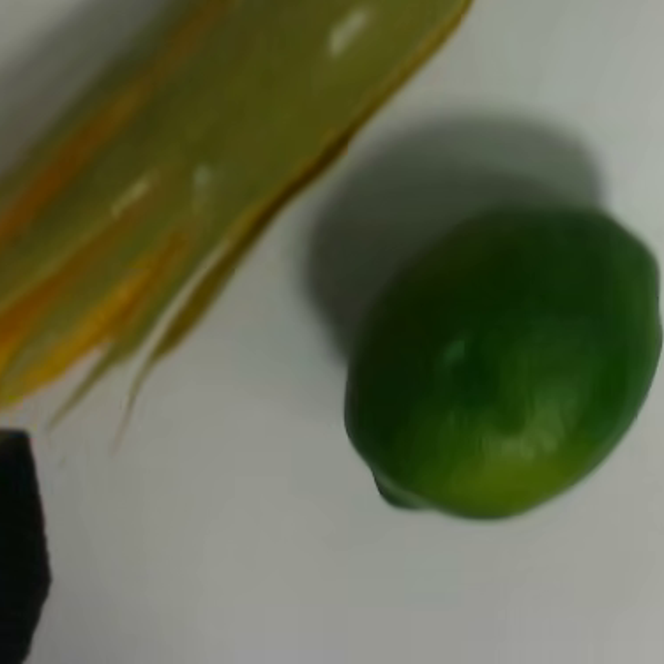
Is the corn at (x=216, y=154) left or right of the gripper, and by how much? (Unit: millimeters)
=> It's 50 mm left.
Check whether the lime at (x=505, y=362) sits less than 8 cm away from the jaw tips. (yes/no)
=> no
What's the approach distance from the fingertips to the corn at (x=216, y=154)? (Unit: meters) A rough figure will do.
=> About 0.11 m.
